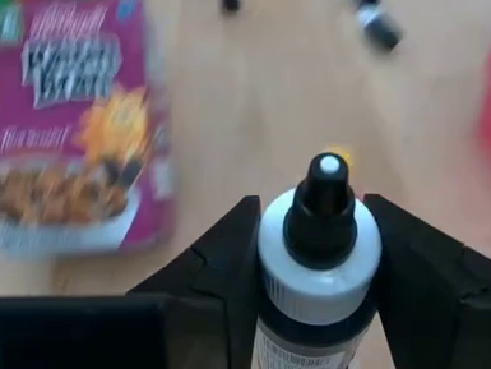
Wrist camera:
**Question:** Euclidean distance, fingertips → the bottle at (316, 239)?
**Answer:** 3.0 centimetres

